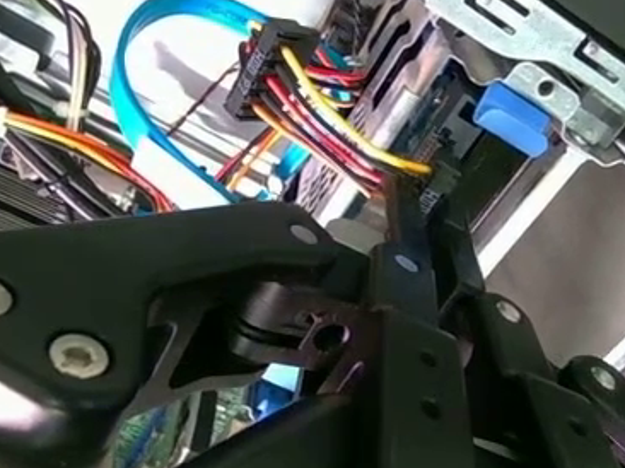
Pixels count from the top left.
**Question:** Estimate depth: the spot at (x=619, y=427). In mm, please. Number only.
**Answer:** 103

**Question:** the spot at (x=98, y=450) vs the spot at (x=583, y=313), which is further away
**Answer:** spot at (x=583, y=313)

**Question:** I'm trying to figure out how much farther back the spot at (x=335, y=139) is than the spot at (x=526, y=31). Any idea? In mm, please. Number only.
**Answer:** 32

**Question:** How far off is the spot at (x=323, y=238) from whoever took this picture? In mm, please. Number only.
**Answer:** 116

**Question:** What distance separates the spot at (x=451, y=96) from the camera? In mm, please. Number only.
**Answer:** 153

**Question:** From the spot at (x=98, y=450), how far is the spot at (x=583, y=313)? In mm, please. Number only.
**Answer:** 184

